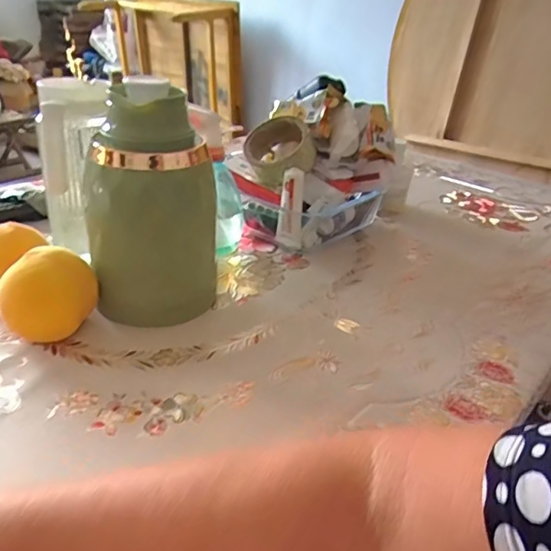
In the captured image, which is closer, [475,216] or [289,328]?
[289,328]

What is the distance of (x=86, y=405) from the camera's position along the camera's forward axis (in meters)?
0.41

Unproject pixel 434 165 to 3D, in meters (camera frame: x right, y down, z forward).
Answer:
(0.333, -0.230, 1.071)

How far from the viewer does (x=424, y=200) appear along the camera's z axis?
2.951 feet

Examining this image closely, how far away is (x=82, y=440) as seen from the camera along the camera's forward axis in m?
0.38

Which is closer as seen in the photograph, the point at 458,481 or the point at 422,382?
the point at 458,481

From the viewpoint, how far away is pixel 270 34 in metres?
2.49

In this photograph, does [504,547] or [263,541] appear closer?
[504,547]

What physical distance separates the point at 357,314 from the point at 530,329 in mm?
188

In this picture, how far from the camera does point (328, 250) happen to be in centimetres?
68.6

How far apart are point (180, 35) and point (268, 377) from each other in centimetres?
245.8

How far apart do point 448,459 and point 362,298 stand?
366 millimetres

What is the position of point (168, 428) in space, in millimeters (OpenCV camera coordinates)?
(-83, 118, 395)

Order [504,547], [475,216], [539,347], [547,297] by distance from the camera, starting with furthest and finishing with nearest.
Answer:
[475,216] → [547,297] → [539,347] → [504,547]

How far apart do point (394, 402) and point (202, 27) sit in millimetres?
2376

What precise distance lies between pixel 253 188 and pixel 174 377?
0.31m

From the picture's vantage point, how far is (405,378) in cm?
47.0

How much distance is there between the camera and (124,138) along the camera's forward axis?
45.6 cm

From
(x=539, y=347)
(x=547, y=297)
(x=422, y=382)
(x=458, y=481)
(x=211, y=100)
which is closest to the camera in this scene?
(x=458, y=481)

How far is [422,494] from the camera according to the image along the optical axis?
0.716 feet

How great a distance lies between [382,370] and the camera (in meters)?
0.48

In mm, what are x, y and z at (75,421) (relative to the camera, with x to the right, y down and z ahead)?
(-156, 114, 398)

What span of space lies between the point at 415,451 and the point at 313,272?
16.30 inches
